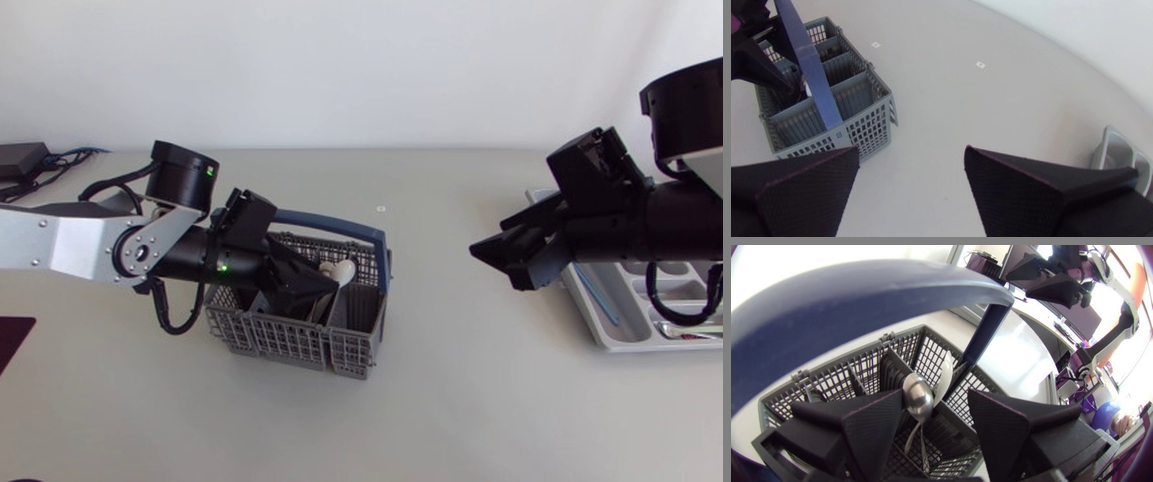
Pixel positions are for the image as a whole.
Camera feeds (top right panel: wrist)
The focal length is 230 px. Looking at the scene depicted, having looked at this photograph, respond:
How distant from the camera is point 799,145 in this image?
7.89 inches

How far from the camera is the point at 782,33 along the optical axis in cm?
22.4

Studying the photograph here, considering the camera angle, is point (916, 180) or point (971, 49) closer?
point (916, 180)

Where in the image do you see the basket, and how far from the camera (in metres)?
[828, 104], 0.192 metres

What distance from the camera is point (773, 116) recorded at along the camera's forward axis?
21.9cm

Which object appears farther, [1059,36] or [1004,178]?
[1059,36]

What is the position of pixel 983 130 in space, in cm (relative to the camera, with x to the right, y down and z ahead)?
(6.9, 2.1, 38.5)

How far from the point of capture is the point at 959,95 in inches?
16.63

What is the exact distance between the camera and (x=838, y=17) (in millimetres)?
527

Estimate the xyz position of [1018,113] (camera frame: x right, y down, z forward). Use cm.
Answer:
(14.4, -0.7, 41.7)

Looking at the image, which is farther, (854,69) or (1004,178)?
(854,69)

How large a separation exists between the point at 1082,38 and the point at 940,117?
49.0 cm

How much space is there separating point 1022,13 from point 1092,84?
0.294 metres

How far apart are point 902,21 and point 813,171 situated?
55.2 cm

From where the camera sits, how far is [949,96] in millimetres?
417

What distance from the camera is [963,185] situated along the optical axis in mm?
324

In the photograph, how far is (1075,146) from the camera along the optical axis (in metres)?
0.390

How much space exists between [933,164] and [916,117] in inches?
3.50
